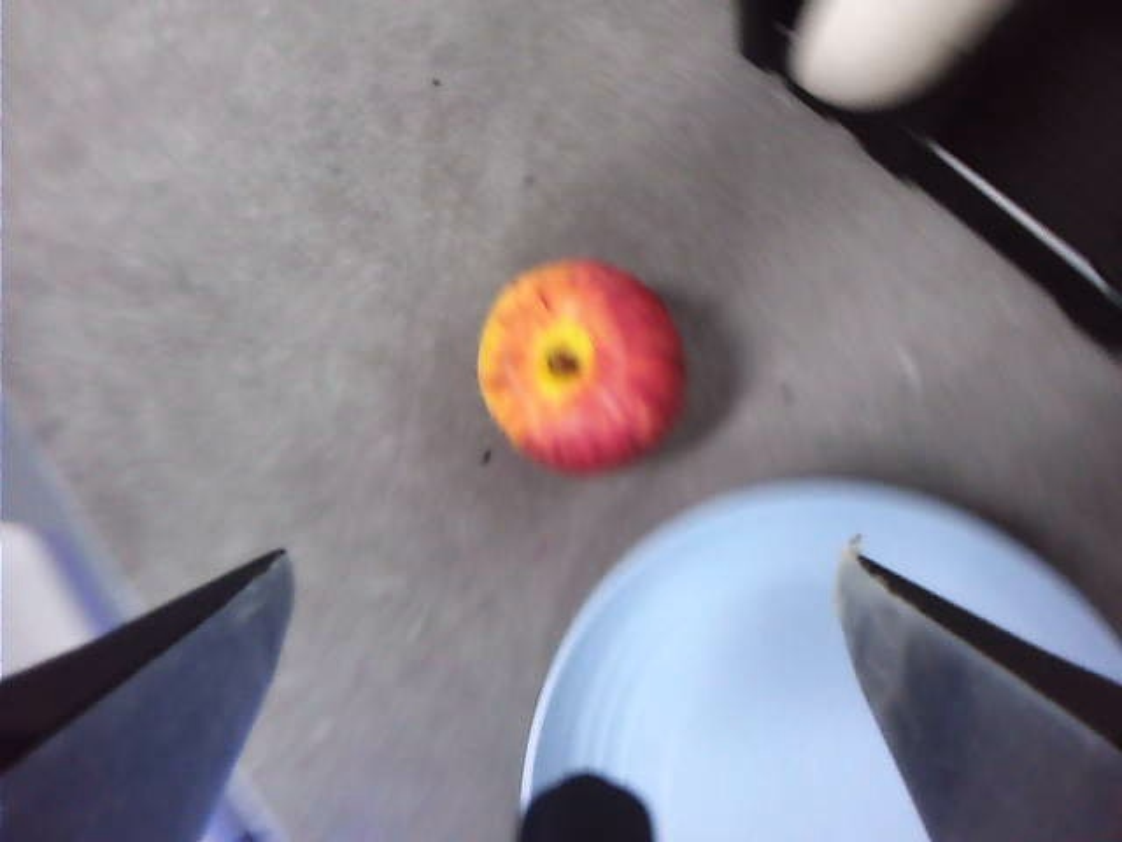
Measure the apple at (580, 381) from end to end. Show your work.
Physical size ≈ 7.1 cm
Edges: (580, 260), (580, 472)
Apparent size = 472 − 260 = 212 px
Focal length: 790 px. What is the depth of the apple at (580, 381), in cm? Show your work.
Depth = focal length × physical size ÷ apparent size = 790 × 7.1 ÷ 212 = 26.5 cm
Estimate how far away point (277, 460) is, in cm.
33.5
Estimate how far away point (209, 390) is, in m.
0.350
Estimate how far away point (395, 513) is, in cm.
31.9
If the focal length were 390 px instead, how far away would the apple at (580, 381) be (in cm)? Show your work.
Depth = focal length × physical size ÷ apparent size = 390 × 7.1 ÷ 212 = 13.1 cm
